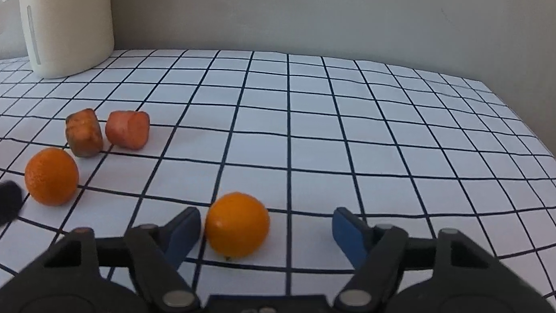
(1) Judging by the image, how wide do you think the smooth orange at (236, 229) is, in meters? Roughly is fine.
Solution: That'd be about 0.03 meters.
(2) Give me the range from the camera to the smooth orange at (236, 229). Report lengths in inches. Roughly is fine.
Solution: Its depth is about 5 inches.
